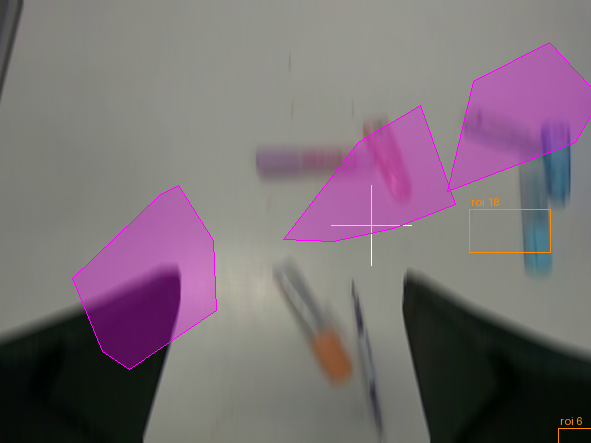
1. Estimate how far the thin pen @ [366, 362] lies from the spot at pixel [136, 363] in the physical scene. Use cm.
roughly 29.6 cm
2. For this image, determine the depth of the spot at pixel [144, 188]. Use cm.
Roughly 41.3 cm from the viewpoint.
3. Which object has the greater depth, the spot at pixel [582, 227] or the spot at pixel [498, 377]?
the spot at pixel [582, 227]
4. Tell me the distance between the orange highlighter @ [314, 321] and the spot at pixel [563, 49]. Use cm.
I get 41.4 cm.
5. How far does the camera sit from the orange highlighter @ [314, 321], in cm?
37.4 cm.
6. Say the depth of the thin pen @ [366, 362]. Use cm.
37.3 cm or so.
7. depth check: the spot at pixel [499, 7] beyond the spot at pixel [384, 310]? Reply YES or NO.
YES
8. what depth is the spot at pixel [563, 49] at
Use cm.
Close to 46.0 cm.
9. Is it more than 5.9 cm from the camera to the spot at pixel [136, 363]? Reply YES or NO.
YES
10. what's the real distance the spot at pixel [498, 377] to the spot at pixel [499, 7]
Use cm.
52.4 cm
